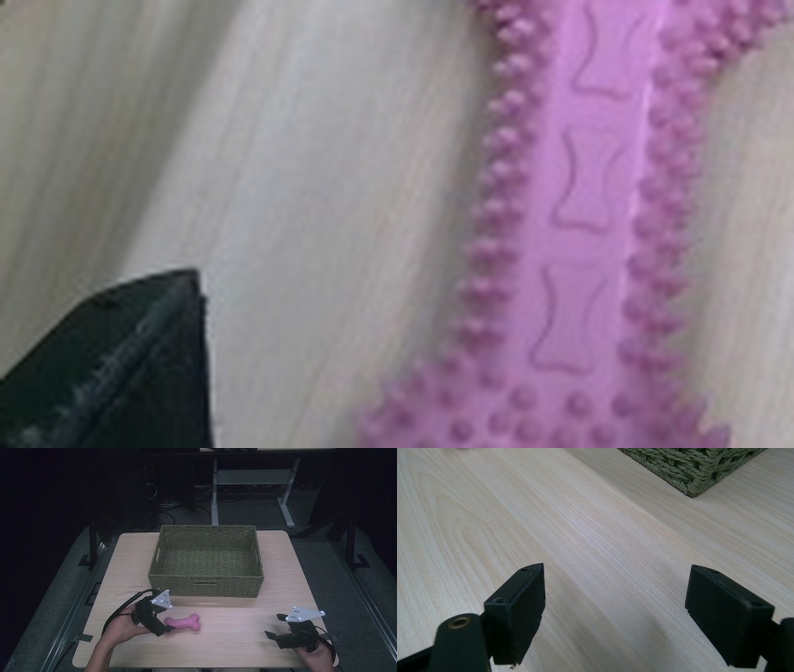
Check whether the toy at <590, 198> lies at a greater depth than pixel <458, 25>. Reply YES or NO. NO
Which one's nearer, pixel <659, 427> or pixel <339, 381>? pixel <659, 427>
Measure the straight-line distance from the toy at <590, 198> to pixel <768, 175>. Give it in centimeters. approx. 4.5cm
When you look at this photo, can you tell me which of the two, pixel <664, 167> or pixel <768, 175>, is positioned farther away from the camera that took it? pixel <768, 175>
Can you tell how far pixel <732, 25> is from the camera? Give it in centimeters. approx. 15.2cm
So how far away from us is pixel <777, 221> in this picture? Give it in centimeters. approx. 16.5cm
